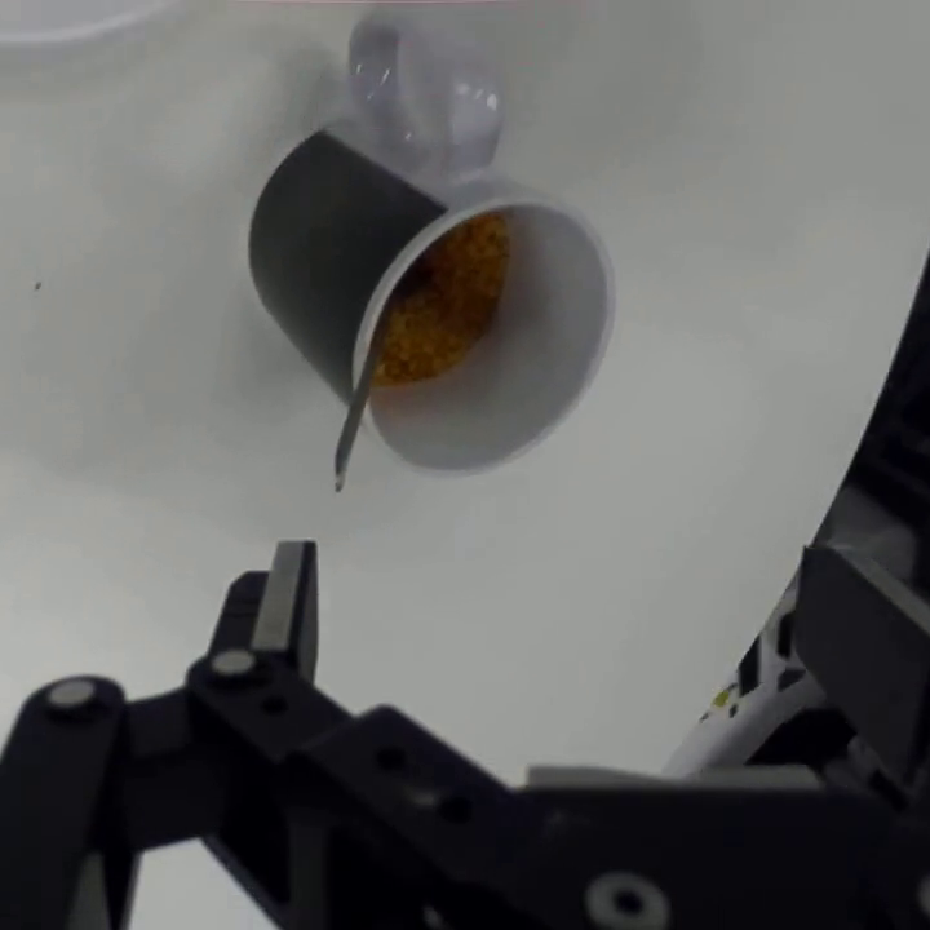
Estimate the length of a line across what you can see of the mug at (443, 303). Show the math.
Physical span ≈ 13.7 cm
Endpoints: (348, 70), (507, 458)
Span in pixels = √((507 − 348)² + (458 − 70)²) = 419 px
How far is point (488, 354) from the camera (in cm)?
30.3
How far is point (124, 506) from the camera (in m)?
0.351
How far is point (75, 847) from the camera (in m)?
0.082
